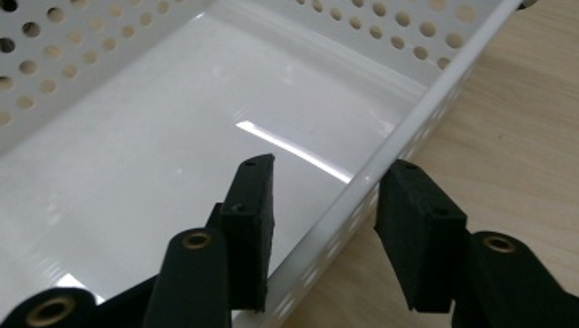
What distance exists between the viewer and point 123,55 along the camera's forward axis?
0.755ft

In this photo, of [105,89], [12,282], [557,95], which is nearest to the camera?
[12,282]

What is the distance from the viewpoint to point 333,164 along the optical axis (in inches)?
7.47

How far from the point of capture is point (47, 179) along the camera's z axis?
0.199 metres

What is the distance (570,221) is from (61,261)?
0.817 feet

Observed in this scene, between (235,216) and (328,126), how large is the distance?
0.447ft

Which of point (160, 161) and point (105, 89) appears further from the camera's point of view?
point (105, 89)

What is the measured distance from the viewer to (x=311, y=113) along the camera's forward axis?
8.10 inches

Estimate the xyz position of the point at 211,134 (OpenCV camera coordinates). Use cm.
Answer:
(-4.5, -1.7, 20.4)

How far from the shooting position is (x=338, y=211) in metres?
0.088

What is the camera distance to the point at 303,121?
20.4 centimetres

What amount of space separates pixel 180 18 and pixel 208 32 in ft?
0.076

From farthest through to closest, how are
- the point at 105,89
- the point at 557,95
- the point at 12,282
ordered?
the point at 105,89, the point at 557,95, the point at 12,282

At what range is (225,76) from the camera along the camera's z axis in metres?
0.224

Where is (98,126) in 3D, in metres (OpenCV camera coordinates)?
(-0.116, -0.023, 0.213)

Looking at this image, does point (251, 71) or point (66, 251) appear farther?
point (251, 71)

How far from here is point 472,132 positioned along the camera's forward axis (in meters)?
0.193

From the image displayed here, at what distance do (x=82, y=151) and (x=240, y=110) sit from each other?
9.6cm

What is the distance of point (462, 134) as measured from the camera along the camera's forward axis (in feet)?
0.633

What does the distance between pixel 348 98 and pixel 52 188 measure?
6.96 inches

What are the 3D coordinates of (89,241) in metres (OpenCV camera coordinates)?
(-0.103, 0.040, 0.181)

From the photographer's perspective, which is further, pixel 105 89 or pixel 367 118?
pixel 105 89

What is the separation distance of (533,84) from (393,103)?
0.279 feet
